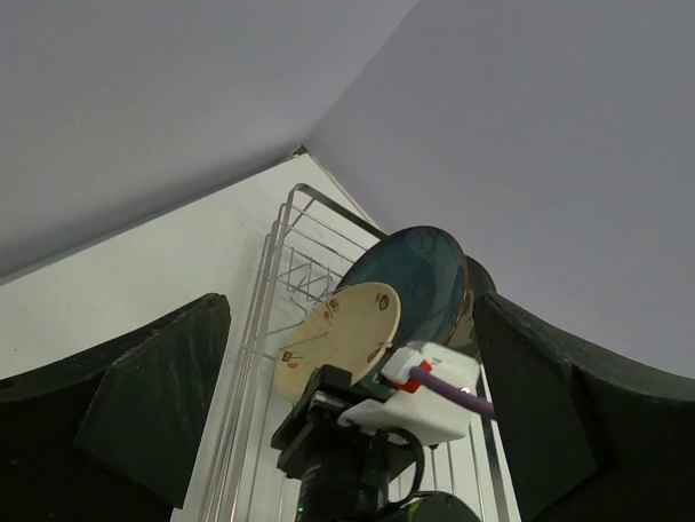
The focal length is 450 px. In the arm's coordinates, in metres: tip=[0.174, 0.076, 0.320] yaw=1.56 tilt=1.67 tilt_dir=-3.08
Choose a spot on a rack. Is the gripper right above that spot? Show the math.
Rack: pixel (245, 459)
Where the gripper would land: (84, 519)
Error right in the image ≈ 0.111 m
Error up in the image ≈ 0.068 m
Image right, in the arm's axes = (cos(yaw), sin(yaw)) = (cos(1.56), sin(1.56)) = (0.011, 1.000)
Image up, in the arm's axes = (-sin(yaw), cos(yaw)) = (-1.000, 0.011)
Move = error right × image right + error up × image up = 0.111 × (0.011, 1.000) + 0.068 × (-1.000, 0.011) = (-0.067, 0.112) m
Target = tip + move = (0.174, 0.076) + (-0.067, 0.112) = (0.107, 0.188) m
Distance to move = √((-0.067)² + 0.112²) = 0.131 m
Lined up (within 0.02 m)? 0.131 ≥ 0.02, so no
